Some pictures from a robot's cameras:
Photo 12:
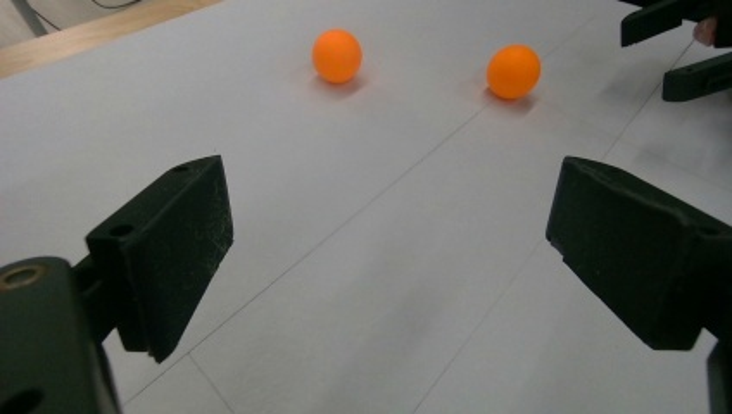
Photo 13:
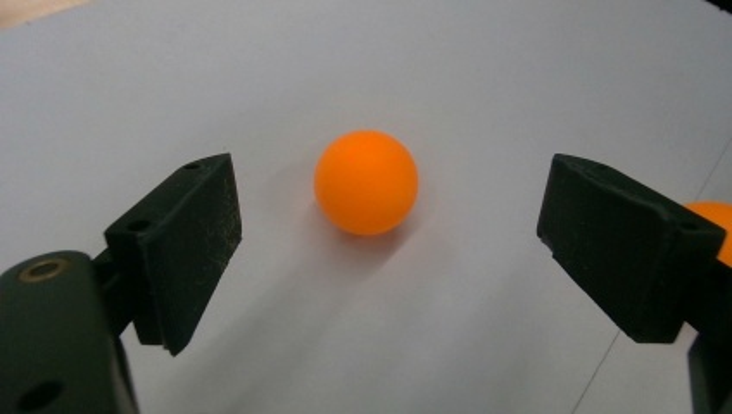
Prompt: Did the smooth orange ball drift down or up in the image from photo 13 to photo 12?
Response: up

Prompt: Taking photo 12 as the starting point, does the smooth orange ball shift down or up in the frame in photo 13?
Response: down

